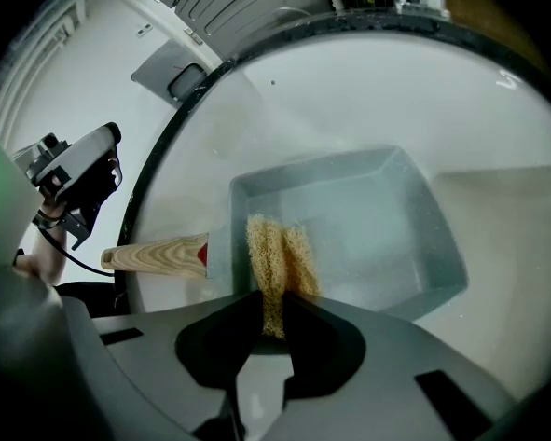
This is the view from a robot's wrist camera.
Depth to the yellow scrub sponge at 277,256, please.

10.6 cm

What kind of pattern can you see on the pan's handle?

Wood grain

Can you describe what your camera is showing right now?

My gripper is holding a yellow, rough-textured sponge over a square grey pan with a wooden handle, on a white surface, with another gripper-like device held by a hand at the left.

